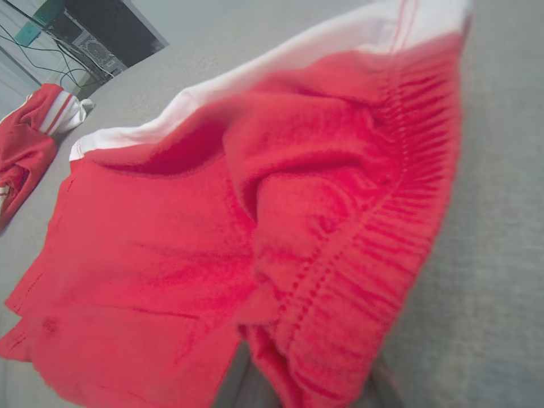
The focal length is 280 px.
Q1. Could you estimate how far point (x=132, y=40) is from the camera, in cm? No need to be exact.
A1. Around 115 cm.

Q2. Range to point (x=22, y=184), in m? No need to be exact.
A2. Its depth is about 0.40 m.

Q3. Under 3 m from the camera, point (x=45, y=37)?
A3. Yes

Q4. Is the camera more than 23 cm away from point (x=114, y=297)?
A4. No

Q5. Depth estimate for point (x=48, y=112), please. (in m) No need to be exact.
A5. Close to 0.40 m.

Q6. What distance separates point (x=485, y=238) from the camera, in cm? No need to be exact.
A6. Around 8 cm.

